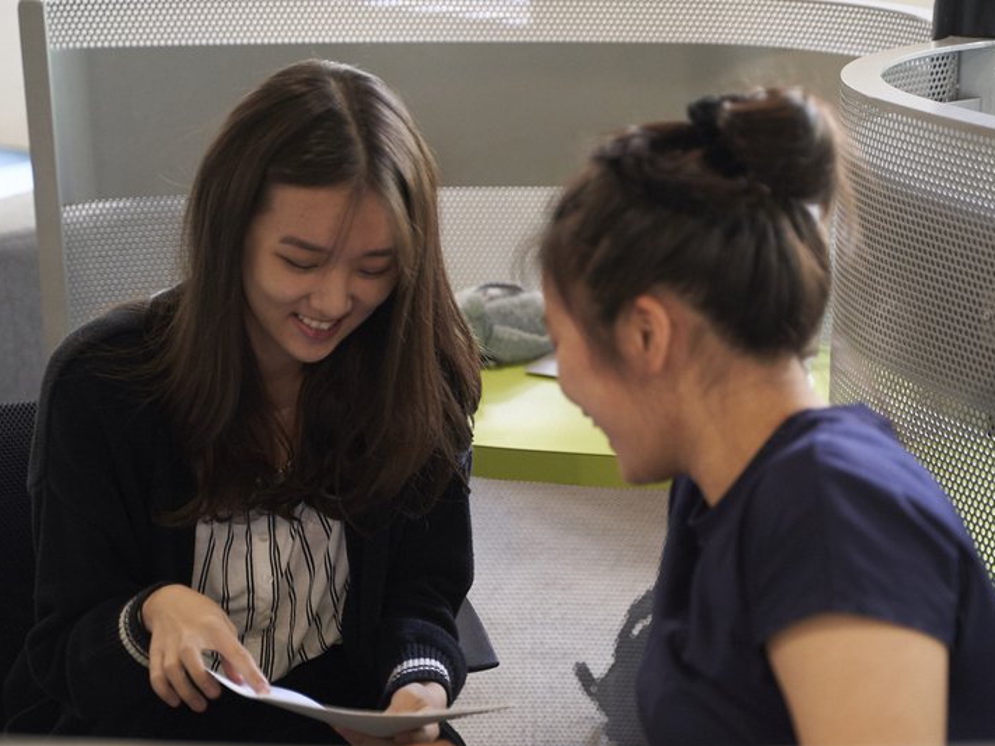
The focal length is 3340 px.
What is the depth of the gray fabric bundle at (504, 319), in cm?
347.2
